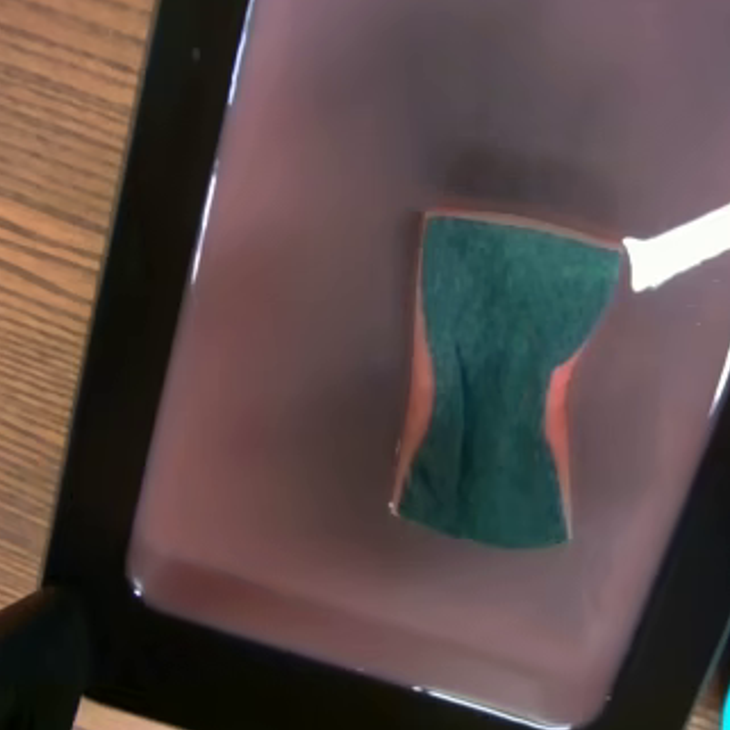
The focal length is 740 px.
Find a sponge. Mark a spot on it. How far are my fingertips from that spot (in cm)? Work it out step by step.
Where the fingertips would meet: pixel (433, 629), depth: about 9.5 cm
Sponge: pixel (515, 276), depth: about 19.8 cm
Ahead = object depth - fingertip depth = 19.8 - 9.5 = 10.3 cm
Right of the fingertips: about 2.1 cm
Down from the fingertips: about -5.8 cm
Straight-line distance = sqrt(ahead^2 + right^2 + down^2) = sqrt(10.3^2 + 2.1^2 + (-5.8)^2) = 12.0 cm
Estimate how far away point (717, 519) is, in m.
0.23
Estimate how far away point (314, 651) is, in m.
0.26
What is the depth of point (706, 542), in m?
0.24
